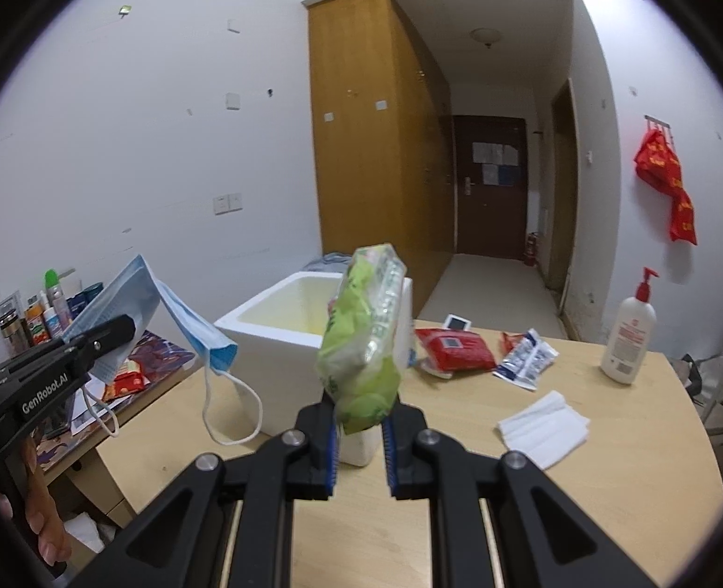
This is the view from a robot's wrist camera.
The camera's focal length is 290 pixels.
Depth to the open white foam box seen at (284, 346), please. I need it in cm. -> Maybe 24.2 centimetres.
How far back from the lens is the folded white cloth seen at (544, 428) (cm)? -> It's roughly 28.4 centimetres from the lens.
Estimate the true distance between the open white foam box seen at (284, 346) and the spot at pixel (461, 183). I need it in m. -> approx 4.071 metres
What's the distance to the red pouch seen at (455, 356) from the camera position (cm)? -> About 39.4 centimetres from the camera.
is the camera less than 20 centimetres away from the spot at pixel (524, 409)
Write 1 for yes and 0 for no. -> 0
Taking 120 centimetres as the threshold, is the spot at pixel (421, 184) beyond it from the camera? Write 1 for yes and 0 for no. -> 1
